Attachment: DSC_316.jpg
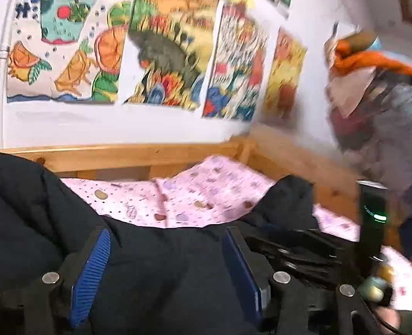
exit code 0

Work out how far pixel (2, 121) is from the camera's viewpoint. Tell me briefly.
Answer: About 36 cm.
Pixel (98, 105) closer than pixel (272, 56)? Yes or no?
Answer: yes
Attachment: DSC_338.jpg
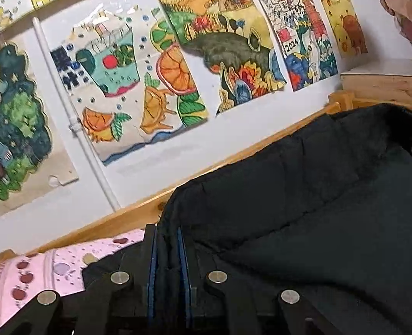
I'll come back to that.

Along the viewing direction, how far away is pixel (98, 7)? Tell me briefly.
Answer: Depth: 38 cm.
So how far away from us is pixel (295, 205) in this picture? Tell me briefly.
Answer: It's roughly 14 cm from the lens.
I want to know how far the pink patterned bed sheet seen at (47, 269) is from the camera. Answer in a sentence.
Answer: The pink patterned bed sheet seen at (47, 269) sits about 20 cm away.
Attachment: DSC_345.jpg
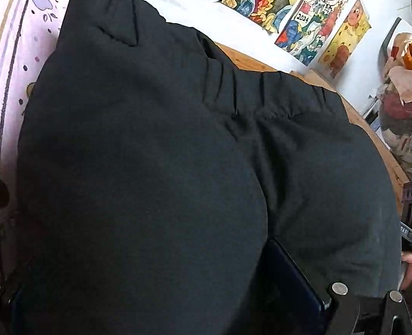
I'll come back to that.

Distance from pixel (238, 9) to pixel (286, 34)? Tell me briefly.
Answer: That's roughly 21 cm.
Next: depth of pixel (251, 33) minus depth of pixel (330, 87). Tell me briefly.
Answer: Estimated -14 cm.
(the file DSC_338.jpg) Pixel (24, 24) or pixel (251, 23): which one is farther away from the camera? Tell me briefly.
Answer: Pixel (251, 23) is more distant.
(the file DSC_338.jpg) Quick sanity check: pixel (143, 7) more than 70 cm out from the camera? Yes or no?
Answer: no
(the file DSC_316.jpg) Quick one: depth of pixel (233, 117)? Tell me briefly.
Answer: Estimated at 82 cm.
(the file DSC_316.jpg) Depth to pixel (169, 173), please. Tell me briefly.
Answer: Close to 64 cm.
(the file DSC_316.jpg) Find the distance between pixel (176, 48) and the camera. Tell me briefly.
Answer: 57 cm, roughly.
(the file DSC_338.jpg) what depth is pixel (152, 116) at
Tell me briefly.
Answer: 48 cm, roughly.
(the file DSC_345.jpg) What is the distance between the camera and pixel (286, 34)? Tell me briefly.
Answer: 60 cm or so.
